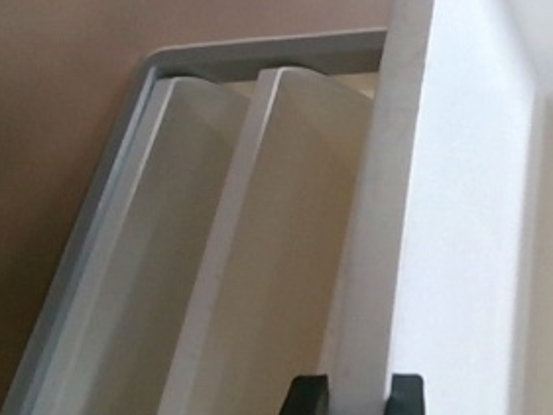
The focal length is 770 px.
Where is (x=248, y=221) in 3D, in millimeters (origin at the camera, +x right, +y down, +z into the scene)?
(-11, 6, 347)

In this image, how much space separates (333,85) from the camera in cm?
36.7

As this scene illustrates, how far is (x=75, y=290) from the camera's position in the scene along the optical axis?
1.199 ft

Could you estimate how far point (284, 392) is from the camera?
335 mm

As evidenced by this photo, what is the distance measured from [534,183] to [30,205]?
0.728 ft

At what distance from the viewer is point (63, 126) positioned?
376 millimetres

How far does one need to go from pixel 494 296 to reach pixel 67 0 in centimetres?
24.4

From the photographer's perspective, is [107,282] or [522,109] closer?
[522,109]

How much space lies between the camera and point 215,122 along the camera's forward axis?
39.7cm

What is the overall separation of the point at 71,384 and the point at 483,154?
20.5 centimetres

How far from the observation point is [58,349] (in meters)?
0.356

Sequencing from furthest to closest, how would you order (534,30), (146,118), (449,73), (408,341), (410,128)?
(146,118), (534,30), (449,73), (408,341), (410,128)

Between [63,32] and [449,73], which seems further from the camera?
[63,32]

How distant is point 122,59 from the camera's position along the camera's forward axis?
1.350 ft

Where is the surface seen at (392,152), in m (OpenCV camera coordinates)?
(0.027, -0.013, 0.176)

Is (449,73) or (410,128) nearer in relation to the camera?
(410,128)

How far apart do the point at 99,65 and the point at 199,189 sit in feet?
0.264

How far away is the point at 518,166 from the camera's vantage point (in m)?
0.300

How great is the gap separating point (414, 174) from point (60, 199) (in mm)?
243

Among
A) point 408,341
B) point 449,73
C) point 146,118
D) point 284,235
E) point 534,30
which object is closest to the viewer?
point 408,341

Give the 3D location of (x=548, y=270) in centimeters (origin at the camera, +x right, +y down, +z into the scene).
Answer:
(11.3, 2.7, 30.7)

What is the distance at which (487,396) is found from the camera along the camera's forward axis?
0.839 ft

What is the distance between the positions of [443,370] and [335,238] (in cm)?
14.5
